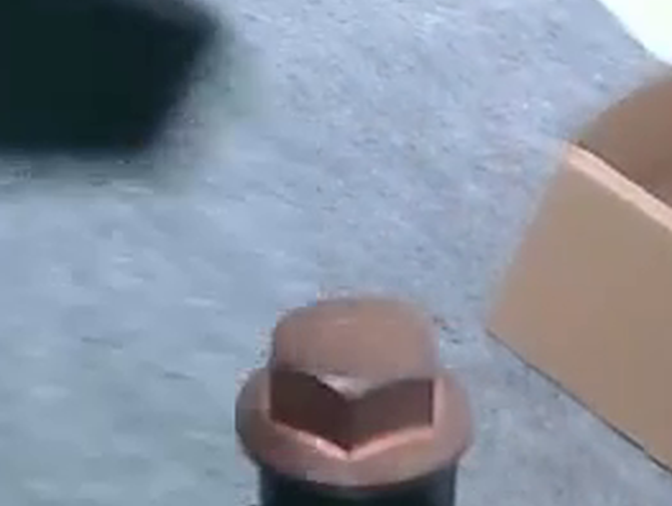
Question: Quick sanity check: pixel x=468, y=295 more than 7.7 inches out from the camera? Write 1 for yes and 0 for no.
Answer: 1

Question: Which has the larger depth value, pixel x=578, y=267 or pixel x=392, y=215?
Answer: pixel x=392, y=215

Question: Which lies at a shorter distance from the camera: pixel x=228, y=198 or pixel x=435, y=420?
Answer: pixel x=435, y=420

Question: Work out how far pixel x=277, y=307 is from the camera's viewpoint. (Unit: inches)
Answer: 13.0 inches

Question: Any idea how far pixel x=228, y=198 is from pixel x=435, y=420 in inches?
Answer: 10.3 inches

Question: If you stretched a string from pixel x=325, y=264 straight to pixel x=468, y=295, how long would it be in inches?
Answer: 1.8 inches

